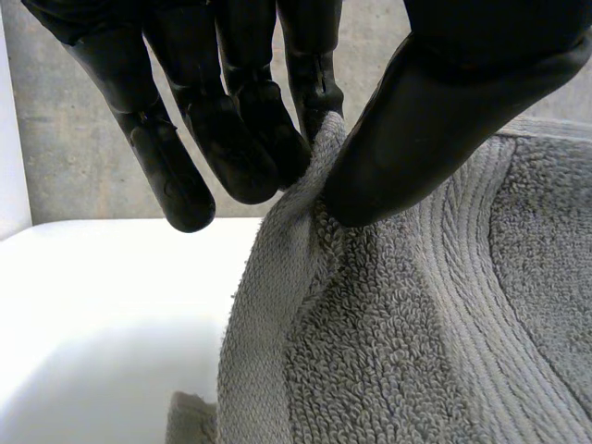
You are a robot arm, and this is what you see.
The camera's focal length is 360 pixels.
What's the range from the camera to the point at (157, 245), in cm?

The depth is 40.5 cm.

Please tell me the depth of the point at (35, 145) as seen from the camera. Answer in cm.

47.8 cm or so.

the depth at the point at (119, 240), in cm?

Roughly 42.2 cm.

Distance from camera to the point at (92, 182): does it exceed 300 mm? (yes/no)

yes

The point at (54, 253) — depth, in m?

Around 0.371 m.

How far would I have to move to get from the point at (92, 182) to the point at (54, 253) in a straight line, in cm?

roughly 16.3 cm

